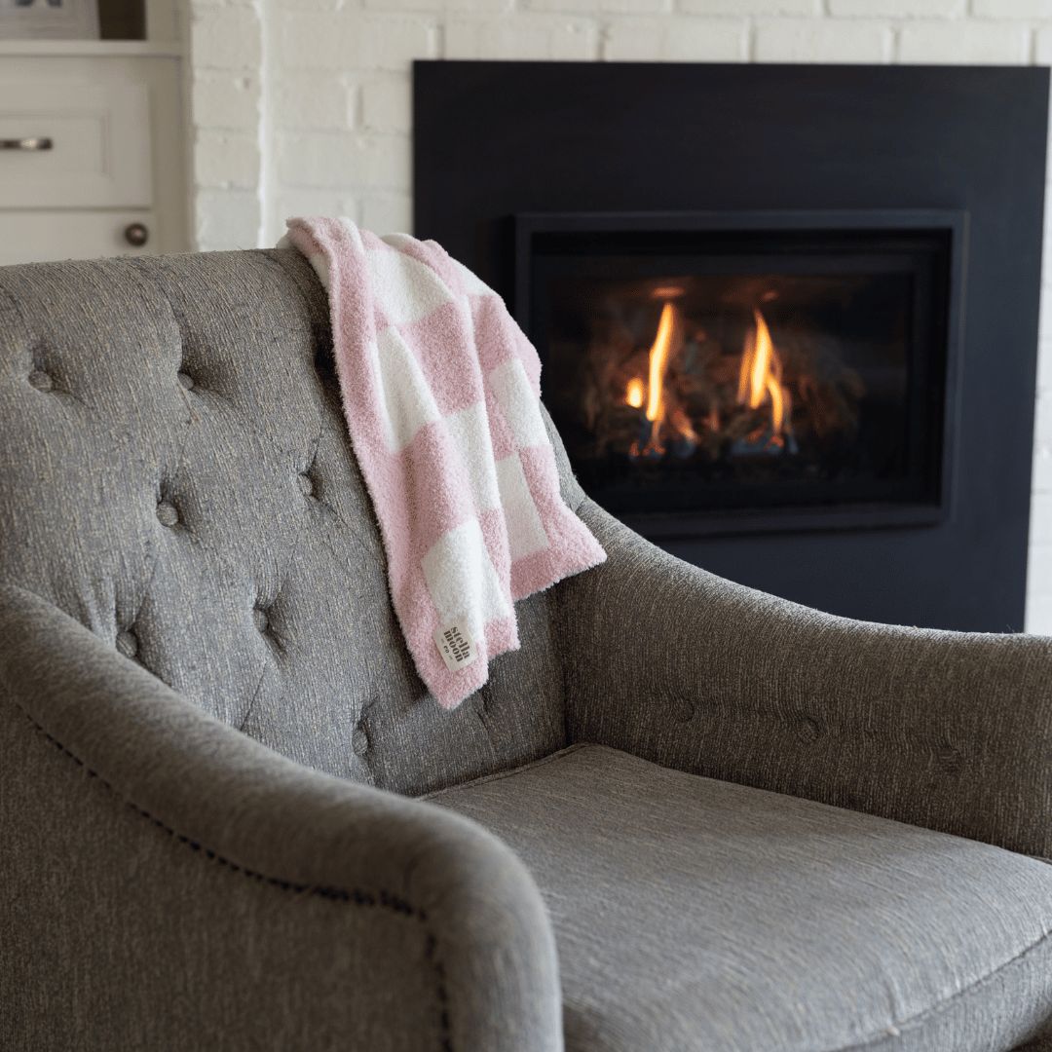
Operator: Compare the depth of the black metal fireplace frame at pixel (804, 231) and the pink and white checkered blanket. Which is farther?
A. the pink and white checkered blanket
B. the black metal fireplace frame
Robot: B
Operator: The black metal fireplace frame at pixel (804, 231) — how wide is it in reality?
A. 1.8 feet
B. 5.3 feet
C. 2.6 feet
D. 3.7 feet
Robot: C
